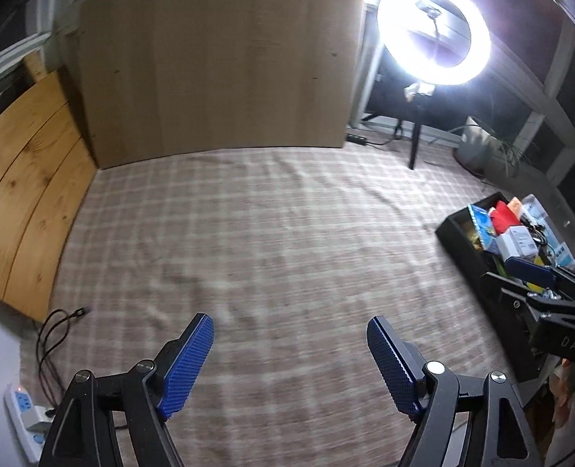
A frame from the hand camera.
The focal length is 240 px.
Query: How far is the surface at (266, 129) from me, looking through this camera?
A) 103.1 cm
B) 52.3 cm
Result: B)
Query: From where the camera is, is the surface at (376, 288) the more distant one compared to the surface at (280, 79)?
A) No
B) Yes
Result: A)
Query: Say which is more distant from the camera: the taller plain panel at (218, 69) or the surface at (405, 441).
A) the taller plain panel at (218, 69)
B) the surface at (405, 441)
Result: A)
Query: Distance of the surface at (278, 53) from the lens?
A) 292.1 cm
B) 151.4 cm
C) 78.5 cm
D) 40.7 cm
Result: D)
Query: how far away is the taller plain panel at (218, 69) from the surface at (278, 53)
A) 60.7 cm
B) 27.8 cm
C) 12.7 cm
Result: C)
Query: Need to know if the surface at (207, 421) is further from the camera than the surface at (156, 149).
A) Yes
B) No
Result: B)
